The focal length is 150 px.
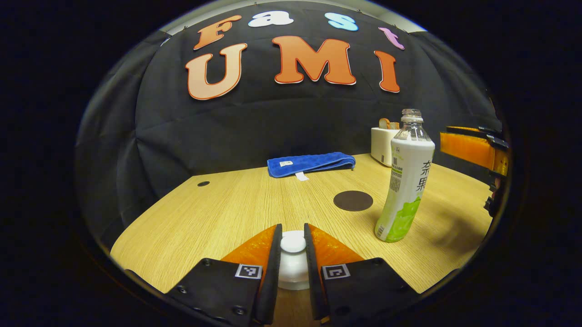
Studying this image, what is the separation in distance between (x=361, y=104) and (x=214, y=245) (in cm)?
74.0

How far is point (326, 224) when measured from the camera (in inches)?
10.01

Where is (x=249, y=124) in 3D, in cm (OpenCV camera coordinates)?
(-17.0, -19.2, 54.9)

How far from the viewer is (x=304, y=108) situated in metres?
0.544

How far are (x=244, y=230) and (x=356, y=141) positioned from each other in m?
0.619

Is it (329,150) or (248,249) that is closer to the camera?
(248,249)

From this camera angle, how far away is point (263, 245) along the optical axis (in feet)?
0.336

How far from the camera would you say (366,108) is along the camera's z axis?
54.5 cm

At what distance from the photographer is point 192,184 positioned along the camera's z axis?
51.6 centimetres

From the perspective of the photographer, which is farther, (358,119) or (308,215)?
(358,119)

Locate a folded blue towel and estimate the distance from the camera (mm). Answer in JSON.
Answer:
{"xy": [312, 163], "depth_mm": 573}

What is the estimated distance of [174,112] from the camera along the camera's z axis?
45.2 centimetres

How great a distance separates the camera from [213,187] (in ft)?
1.572

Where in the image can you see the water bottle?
[404,190]

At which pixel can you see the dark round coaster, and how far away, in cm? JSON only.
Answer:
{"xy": [353, 200], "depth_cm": 32.1}

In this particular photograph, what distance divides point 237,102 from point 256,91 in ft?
0.292

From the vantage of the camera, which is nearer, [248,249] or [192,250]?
[248,249]

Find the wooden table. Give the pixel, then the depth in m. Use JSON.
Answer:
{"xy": [218, 213], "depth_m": 0.312}

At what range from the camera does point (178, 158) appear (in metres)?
0.540

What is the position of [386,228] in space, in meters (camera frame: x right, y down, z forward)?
(0.145, 0.107, 0.167)

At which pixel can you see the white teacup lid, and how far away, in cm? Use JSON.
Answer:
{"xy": [293, 268], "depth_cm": 8.4}

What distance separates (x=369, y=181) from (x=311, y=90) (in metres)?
0.449
